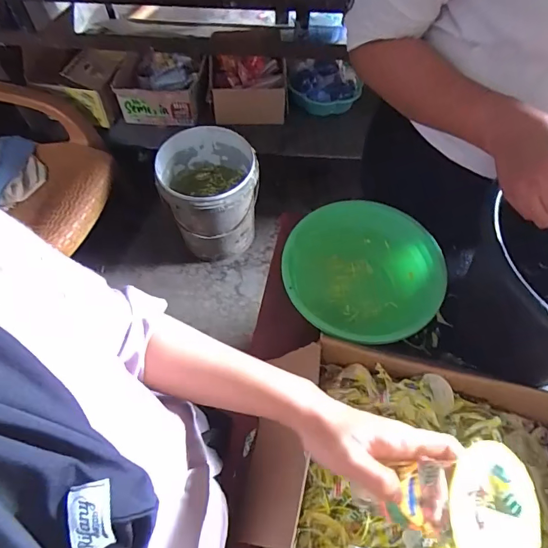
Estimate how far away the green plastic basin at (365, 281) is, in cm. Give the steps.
Opposite edges: (281, 272), (447, 272)
True size ≈ 25.7 cm
Size in the image = 447 - 281 = 166 px
Focal length ≈ 410 px
Depth = focal length × true size / size in the image = 410 × 25.7 / 166 = 63.5 cm
